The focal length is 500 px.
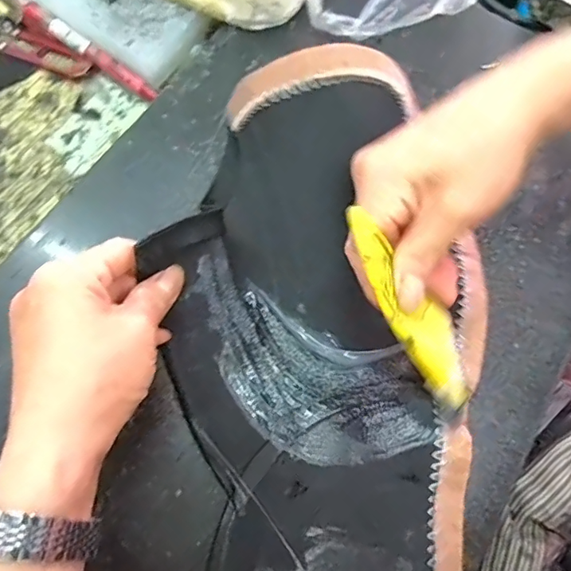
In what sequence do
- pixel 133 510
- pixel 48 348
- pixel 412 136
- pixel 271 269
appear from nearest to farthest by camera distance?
pixel 48 348 → pixel 412 136 → pixel 133 510 → pixel 271 269

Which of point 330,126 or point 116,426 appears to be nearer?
point 116,426

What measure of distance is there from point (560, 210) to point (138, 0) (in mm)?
329

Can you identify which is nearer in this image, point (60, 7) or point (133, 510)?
point (133, 510)

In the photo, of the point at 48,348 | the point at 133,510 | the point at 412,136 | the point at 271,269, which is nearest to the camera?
the point at 48,348

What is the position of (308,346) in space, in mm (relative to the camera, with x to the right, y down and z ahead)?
(13, 33, 276)

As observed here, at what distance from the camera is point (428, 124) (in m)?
0.22

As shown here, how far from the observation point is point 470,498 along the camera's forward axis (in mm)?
266

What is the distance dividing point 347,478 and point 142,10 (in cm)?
34.0

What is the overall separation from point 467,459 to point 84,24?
0.38 m

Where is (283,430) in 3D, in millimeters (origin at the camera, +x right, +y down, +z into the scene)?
(-1, 75, 259)

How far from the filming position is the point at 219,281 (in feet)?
0.88

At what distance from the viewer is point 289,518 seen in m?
0.24

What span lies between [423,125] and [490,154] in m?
0.03

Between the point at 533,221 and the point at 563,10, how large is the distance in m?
0.17

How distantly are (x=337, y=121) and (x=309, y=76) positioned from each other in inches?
1.04

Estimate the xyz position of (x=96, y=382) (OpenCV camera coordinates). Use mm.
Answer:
(-73, 38, 191)

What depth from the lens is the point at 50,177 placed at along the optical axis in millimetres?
338

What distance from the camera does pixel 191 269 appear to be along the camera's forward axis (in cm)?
26.5

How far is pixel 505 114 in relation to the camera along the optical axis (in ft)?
0.71

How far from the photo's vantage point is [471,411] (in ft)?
0.93

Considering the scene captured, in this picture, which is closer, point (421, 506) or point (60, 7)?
point (421, 506)

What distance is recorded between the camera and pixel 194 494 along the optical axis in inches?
10.05
